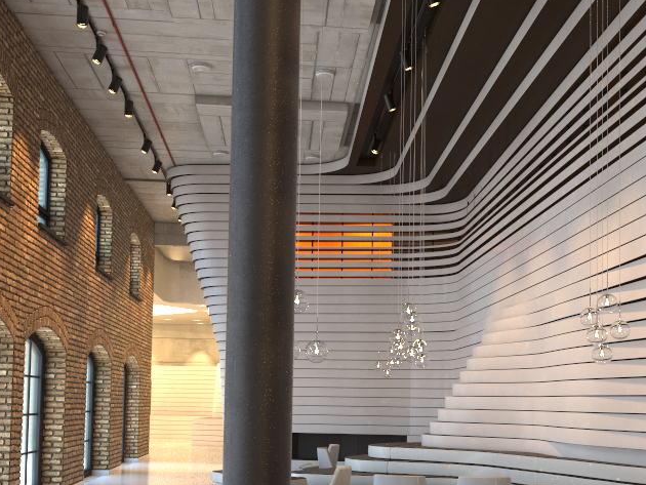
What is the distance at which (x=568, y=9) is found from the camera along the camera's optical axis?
956 centimetres

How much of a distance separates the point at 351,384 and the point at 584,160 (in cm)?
865

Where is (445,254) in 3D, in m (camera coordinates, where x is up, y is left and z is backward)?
(-0.23, -2.32, -17.12)

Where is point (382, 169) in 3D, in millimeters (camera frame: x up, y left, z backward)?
(1369, -1151, -17487)

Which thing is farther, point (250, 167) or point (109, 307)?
point (109, 307)

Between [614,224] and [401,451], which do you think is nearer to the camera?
[614,224]

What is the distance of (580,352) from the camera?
31.8 feet

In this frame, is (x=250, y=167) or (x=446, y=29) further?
(x=446, y=29)

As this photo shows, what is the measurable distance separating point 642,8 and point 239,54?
501cm

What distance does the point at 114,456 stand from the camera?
60.2 feet

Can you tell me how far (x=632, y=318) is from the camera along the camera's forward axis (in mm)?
8597

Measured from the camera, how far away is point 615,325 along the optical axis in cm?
748

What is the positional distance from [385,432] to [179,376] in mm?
20167

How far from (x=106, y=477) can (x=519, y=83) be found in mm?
10834

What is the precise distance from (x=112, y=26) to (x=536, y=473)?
298 inches

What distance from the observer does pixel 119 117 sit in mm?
15484

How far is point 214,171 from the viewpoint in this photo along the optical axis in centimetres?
1819

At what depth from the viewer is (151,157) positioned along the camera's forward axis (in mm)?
17866

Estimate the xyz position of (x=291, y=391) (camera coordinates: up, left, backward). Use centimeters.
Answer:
(-82, 17, -495)

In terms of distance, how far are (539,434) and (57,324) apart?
7.31 m

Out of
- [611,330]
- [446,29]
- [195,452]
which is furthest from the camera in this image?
[195,452]

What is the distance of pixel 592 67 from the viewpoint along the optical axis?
10096mm

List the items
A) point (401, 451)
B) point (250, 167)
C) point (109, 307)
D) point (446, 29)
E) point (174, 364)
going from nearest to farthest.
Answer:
point (250, 167)
point (446, 29)
point (401, 451)
point (109, 307)
point (174, 364)
